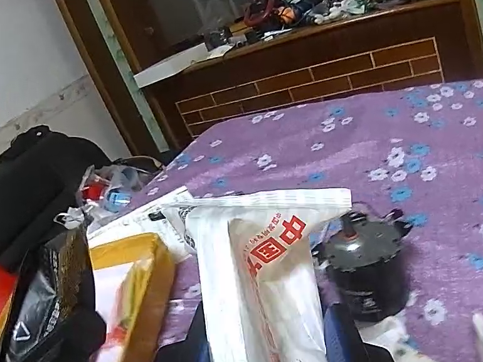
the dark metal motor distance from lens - 249 millimeters
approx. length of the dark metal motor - 83 millimeters
